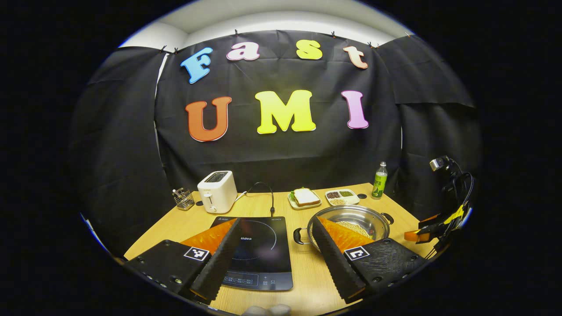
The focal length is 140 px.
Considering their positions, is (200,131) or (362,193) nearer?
(362,193)

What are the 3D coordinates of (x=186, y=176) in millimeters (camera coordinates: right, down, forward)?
(-597, 116, 748)

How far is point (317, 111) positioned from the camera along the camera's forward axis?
0.732m

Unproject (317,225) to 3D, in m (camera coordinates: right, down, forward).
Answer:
(0.039, 0.078, 0.130)

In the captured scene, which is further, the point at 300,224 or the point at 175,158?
the point at 175,158

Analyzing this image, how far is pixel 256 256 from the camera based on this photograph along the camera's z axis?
269 millimetres

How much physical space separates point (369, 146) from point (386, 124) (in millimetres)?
228

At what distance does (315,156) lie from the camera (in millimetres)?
772

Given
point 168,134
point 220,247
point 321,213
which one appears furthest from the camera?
point 168,134

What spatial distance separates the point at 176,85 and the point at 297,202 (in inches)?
43.98

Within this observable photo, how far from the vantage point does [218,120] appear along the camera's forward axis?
71.0 cm

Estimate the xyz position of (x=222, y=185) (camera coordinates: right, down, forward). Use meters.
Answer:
(-0.235, 0.117, 0.531)

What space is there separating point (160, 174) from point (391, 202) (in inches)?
51.22

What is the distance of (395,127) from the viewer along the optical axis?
71.0 cm

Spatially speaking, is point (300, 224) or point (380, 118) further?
point (380, 118)

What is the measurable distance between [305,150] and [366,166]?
0.447 metres

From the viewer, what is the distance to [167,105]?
25.34 inches

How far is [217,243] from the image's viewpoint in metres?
0.085

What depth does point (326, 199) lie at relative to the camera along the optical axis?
1.992 feet

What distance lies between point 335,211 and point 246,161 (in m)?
0.537

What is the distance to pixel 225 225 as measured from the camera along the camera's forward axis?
121mm

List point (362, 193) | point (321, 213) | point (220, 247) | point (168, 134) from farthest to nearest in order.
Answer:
point (168, 134) → point (362, 193) → point (321, 213) → point (220, 247)

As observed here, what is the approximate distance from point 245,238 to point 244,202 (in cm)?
31.0
